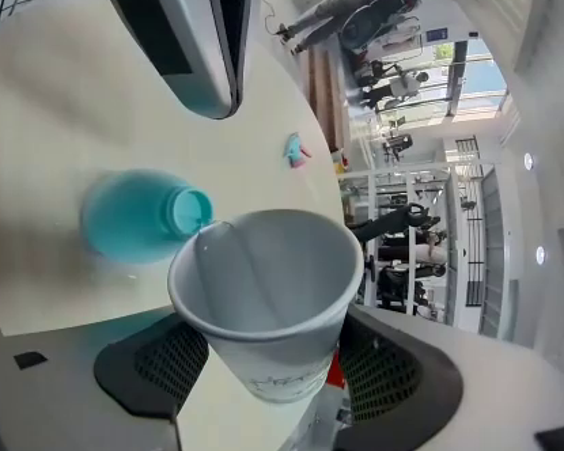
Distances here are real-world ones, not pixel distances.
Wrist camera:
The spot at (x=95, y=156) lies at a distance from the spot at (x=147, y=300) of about 15.9 centimeters.
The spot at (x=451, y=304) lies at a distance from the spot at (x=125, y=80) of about 245.0 centimeters.
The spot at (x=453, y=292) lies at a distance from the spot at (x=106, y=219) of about 233.9 centimeters.
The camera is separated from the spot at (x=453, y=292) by 157.7 centimeters.
